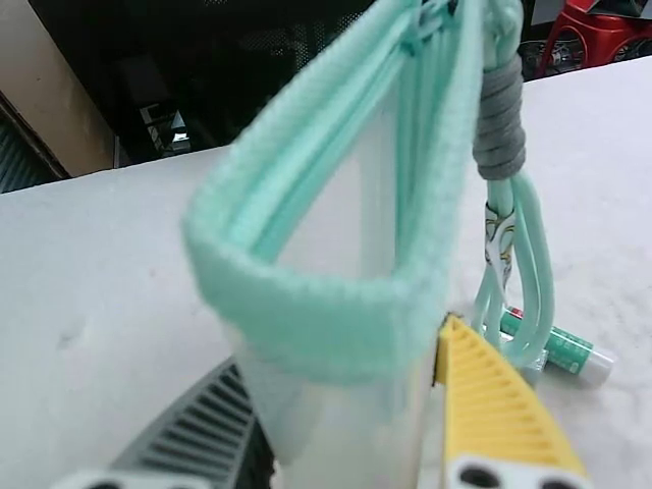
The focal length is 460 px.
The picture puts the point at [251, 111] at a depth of 61.1 cm.
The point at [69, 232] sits 39.0 cm from the camera.
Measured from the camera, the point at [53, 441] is 25.7 cm away.
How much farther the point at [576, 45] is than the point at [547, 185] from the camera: 131.4 cm.
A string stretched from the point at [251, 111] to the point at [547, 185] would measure 38.9 cm.
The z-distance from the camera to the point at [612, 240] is 32.0 cm.
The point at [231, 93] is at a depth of 58.7 cm.
